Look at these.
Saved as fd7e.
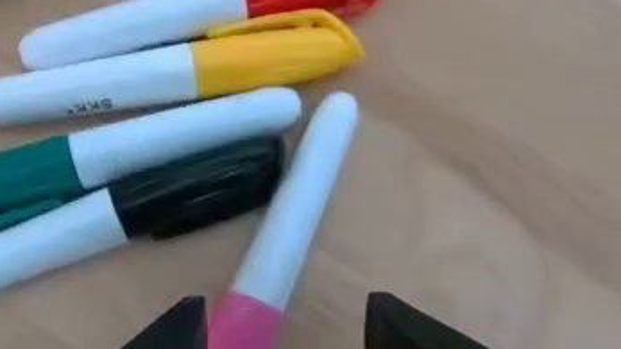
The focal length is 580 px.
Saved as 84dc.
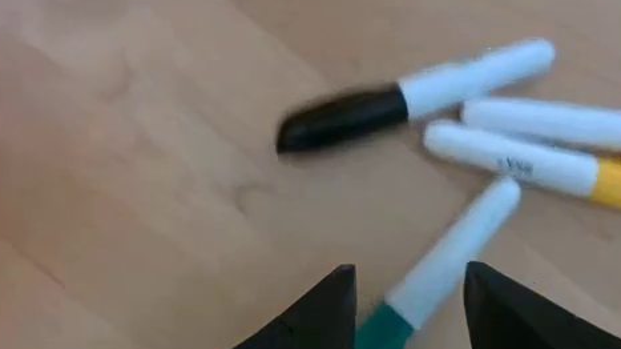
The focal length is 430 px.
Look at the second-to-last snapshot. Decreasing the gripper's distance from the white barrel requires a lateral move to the left.
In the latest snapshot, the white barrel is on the right.
